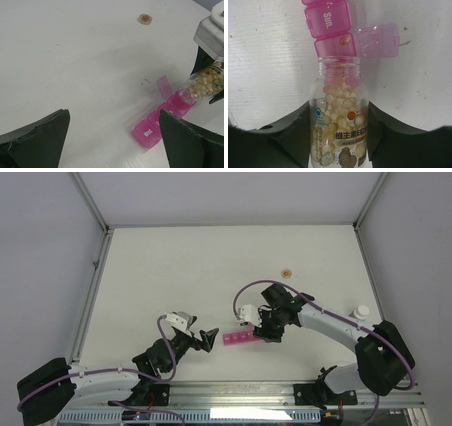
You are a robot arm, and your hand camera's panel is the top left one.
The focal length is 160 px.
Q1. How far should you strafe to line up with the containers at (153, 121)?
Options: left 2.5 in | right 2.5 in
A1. right 2.5 in

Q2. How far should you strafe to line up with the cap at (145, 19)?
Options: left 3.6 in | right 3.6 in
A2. right 3.6 in

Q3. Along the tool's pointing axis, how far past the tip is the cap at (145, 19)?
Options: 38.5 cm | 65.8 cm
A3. 38.5 cm

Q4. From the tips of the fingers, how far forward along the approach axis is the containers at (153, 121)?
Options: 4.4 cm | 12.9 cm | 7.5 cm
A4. 4.4 cm

